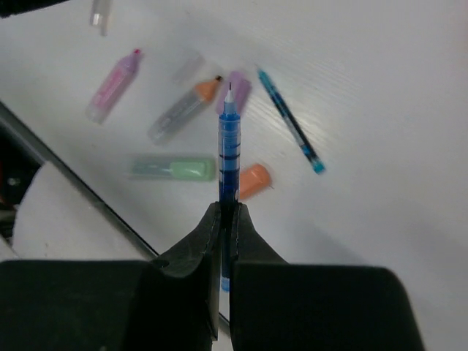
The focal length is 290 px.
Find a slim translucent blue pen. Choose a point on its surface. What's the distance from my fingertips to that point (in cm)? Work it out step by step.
Where the fingertips would meet: pixel (229, 210), depth ≈ 14.9 cm
Slim translucent blue pen: pixel (301, 139), depth ≈ 26.5 cm
Forward = object depth - fingertip depth = 26.5 - 14.9 = 11.6 cm
Right of the fingertips ≈ 6.2 cm
Down from the fingertips ≈ -5.1 cm
Distance = √(forward² + right² + down²) = √(11.6² + 6.2² + (-5.1)²) = 14.1 cm
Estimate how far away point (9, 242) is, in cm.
40.9
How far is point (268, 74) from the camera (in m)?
0.28
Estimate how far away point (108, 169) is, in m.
0.35
